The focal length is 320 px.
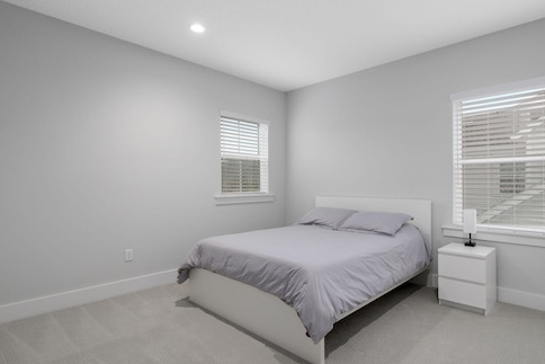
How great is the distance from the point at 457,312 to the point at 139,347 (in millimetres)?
2619

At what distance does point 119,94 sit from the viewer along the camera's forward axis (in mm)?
3457

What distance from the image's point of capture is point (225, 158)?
442 cm

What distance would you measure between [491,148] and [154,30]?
353cm

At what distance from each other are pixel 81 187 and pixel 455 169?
3.79 metres

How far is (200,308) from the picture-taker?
3.05 m

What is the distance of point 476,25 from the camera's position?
113 inches

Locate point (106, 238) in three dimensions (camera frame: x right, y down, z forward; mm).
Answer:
(-1657, 566, 3370)

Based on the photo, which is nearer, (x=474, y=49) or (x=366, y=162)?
(x=474, y=49)

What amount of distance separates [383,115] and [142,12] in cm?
280

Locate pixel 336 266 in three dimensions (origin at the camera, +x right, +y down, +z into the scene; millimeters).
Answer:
(455, 596, 2247)

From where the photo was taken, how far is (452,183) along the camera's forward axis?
3310 mm

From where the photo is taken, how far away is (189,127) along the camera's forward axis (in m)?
4.00

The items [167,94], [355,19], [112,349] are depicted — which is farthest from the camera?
[167,94]

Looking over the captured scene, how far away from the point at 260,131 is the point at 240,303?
2.86 m

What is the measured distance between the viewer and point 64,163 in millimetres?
3117

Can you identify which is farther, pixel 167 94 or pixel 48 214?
pixel 167 94

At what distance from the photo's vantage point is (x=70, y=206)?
315cm

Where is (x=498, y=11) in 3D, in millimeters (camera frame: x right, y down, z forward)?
(1957, -1471, 2637)

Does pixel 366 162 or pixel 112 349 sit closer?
pixel 112 349

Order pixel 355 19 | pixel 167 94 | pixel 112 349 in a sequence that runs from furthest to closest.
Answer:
pixel 167 94
pixel 355 19
pixel 112 349

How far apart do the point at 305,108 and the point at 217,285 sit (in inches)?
119

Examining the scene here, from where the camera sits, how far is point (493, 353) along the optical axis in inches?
82.2
